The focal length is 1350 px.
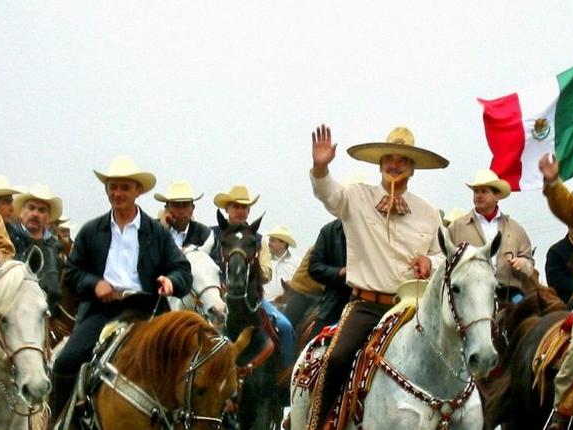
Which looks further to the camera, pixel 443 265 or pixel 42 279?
pixel 42 279

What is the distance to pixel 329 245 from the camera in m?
14.8

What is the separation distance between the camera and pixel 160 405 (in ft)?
33.4

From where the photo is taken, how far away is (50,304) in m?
14.8

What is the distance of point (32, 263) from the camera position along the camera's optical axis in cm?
962

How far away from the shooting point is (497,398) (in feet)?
46.1

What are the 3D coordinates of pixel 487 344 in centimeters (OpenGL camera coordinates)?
(144, -93, -961)

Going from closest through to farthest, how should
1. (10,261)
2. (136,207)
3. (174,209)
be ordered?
(10,261), (136,207), (174,209)

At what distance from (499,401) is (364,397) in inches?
143

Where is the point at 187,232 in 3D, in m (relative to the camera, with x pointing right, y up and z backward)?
(-1.31, -0.23, -17.80)

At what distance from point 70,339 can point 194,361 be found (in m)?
1.64

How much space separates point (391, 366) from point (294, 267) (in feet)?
41.8

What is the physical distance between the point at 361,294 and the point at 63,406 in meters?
2.68

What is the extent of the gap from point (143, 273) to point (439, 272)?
261 centimetres

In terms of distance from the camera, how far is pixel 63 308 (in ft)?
51.4

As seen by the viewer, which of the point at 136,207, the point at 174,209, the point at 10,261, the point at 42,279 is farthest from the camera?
the point at 174,209

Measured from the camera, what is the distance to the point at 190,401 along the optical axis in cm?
1002

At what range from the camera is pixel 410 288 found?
11.1 m

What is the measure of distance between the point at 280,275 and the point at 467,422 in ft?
40.7

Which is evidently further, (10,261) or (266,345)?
(266,345)

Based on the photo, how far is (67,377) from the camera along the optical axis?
11049 millimetres

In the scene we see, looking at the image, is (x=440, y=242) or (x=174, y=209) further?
(x=174, y=209)

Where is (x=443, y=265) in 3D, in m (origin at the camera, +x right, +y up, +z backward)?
(1.19, -0.38, -10.21)
